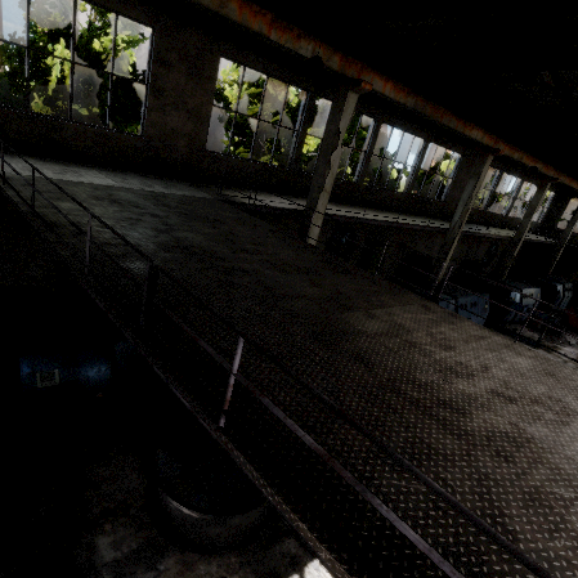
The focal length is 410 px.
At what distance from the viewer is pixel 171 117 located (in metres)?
12.0

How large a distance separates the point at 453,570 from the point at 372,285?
18.0 ft

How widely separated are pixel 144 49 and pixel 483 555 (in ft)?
312

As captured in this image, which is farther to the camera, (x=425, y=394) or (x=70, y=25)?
(x=70, y=25)

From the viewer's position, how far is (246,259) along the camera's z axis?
637cm

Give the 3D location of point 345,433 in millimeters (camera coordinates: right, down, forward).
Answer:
(400, 1027, 2854)

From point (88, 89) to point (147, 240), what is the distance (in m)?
13.9

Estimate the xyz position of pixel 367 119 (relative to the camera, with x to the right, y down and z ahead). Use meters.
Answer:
(5.89, -12.69, 32.48)

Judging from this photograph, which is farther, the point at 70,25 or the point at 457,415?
the point at 70,25

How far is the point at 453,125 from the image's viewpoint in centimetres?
1611

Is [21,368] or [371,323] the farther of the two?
[21,368]

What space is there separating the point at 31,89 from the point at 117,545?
14.7 metres

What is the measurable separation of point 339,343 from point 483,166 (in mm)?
17910

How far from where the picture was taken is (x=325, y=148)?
41.4ft

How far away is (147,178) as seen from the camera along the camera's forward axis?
1131 cm

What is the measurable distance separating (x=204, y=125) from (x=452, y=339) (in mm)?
10307

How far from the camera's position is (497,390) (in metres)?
4.20

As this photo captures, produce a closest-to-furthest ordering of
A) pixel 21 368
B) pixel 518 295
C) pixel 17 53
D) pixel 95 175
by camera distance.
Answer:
1. pixel 21 368
2. pixel 95 175
3. pixel 17 53
4. pixel 518 295

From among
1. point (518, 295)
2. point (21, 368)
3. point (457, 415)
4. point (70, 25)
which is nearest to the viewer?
point (457, 415)

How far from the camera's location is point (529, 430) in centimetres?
358

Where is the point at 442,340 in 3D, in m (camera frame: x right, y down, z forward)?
(1.92, 0.66, 5.19)

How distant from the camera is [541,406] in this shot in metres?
4.12

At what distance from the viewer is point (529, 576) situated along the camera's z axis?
2095mm
